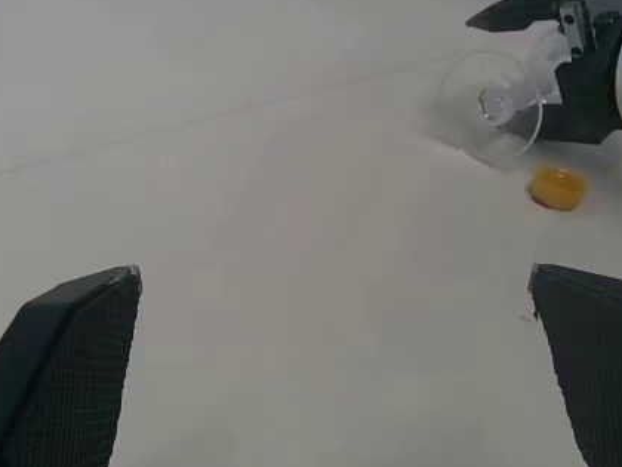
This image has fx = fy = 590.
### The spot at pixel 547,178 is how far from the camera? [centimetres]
33.7 centimetres.

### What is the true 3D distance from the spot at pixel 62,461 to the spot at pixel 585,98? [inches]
13.9 inches.

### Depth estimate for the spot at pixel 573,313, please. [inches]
3.6 inches.

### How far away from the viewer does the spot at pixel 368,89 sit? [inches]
17.1 inches.

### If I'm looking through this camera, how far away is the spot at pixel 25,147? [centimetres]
31.1 centimetres.

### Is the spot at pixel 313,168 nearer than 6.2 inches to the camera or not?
No.

